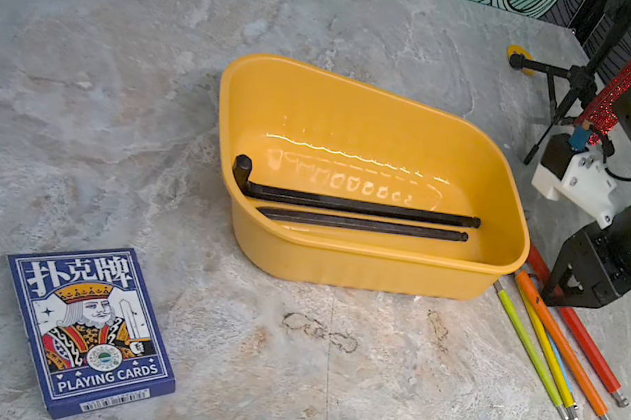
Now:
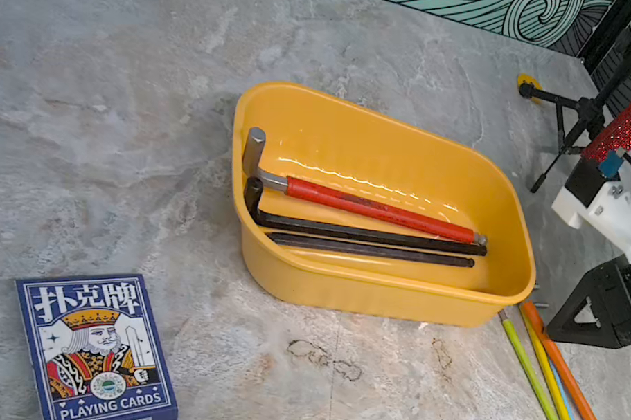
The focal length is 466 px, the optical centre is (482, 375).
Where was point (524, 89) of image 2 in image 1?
[514, 60]
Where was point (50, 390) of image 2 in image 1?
[47, 362]
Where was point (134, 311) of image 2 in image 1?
[127, 285]
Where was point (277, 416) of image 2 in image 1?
[274, 387]
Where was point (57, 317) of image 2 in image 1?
[50, 291]
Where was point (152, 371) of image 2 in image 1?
[148, 343]
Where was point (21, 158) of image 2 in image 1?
[8, 136]
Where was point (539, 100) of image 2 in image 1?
[530, 71]
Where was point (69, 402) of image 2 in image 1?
[66, 374]
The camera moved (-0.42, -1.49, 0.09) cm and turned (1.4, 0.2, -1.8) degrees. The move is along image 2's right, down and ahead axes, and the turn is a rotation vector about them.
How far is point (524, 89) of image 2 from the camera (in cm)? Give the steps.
In image 1: (514, 60)
Lens distortion: small, but non-square pixels can throw off triangulation
Depth ≈ 64.4 cm
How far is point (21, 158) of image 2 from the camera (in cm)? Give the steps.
In image 1: (8, 136)
Lens distortion: small, but non-square pixels can throw off triangulation
Depth ≈ 30.1 cm
